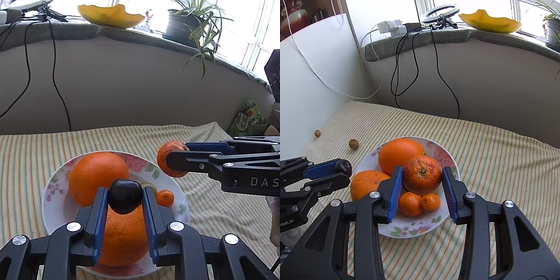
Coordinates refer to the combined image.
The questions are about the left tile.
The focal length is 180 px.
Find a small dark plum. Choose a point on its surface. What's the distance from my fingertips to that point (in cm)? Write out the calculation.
Where the fingertips would meet: at (124, 191), depth ~ 13.1 cm
Small dark plum: at (125, 196), depth ~ 11.3 cm
Forward = object depth - fingertip depth = 11.3 - 13.1 = -1.8 cm
Right of the fingertips ~ 0.1 cm
Down from the fingertips ~ -0.2 cm
Total distance = sqrt(forward**2 + right**2 + down**2) = sqrt((-1.8)**2 + 0.1**2 + (-0.2)**2) = 1.8 cm
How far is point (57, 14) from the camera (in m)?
0.418
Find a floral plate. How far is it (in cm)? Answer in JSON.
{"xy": [53, 190], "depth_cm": 20.0}
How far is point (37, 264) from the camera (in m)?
0.063
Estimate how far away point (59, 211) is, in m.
0.189
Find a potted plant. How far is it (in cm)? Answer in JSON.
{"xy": [190, 23], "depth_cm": 41.9}
